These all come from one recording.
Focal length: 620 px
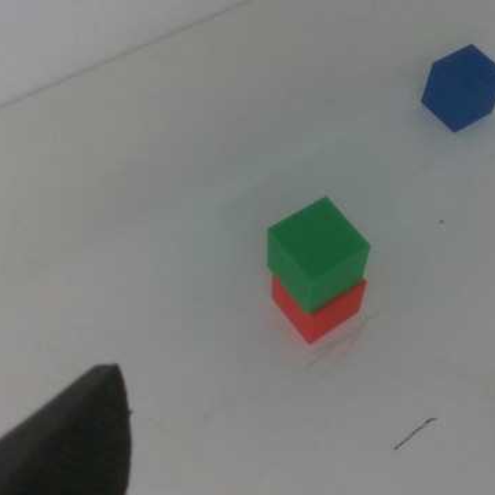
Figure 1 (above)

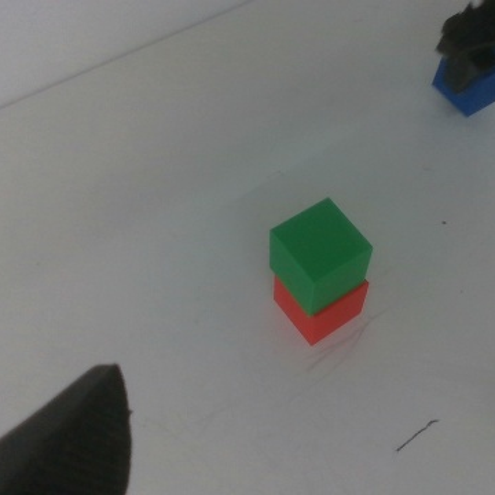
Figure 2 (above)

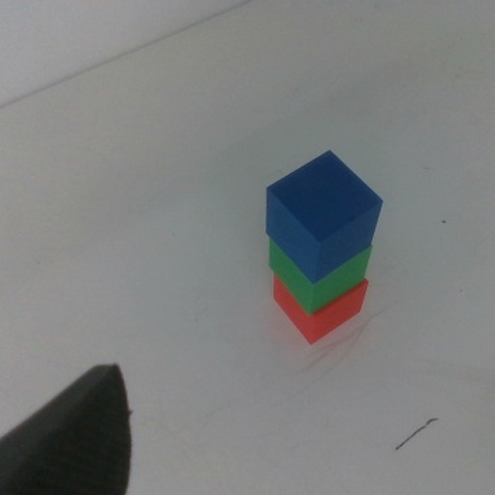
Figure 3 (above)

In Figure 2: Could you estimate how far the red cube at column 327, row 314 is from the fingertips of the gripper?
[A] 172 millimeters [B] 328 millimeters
[B]
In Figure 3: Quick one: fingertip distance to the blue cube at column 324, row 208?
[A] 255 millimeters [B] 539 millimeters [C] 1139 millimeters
[A]
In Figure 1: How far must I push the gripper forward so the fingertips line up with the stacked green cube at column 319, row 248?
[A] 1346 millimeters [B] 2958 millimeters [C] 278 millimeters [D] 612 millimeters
[C]
